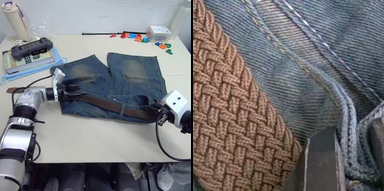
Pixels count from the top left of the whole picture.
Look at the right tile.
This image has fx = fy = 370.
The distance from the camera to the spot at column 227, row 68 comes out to 10.0 centimetres.
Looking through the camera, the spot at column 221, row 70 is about 10.0 centimetres away.
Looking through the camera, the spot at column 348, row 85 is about 10.8 centimetres away.
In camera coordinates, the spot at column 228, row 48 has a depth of 10.3 centimetres.
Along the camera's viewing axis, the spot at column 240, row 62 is 10.2 centimetres out.
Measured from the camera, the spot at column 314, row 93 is 10.3 centimetres away.
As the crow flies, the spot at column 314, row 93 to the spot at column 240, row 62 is 2.2 centimetres.
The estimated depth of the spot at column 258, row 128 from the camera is 9.5 centimetres.
